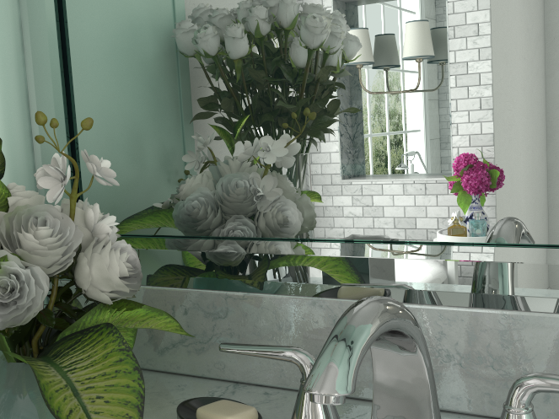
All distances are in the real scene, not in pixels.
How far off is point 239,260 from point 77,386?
317 mm

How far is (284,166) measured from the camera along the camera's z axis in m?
1.01

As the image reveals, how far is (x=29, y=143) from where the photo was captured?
3.99 ft

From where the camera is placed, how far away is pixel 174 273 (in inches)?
43.5

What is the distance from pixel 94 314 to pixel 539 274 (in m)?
0.53

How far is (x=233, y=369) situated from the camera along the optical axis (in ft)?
3.53

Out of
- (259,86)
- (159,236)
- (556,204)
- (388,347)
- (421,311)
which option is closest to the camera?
(388,347)

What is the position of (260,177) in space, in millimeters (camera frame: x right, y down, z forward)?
(-26, -44, 1029)

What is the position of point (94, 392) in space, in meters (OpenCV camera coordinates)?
(-0.20, 0.19, 0.79)

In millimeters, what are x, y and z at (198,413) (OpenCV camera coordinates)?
(-93, 235, 861)

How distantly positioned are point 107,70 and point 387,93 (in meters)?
0.46

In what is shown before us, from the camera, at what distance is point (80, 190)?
47.2 inches

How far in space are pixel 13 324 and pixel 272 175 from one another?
1.29 feet

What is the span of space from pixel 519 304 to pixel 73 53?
0.76 m

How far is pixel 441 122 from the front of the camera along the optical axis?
895 millimetres

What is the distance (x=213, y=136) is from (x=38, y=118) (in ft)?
1.03

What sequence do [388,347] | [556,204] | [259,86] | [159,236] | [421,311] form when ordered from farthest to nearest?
[159,236]
[259,86]
[421,311]
[556,204]
[388,347]

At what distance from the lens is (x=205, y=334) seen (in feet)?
3.58

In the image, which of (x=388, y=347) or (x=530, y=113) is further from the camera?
(x=530, y=113)

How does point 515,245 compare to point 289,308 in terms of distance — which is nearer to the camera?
point 515,245

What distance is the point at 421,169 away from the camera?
91 centimetres

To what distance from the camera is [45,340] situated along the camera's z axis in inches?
37.2

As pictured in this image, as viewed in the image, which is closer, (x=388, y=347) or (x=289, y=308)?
(x=388, y=347)
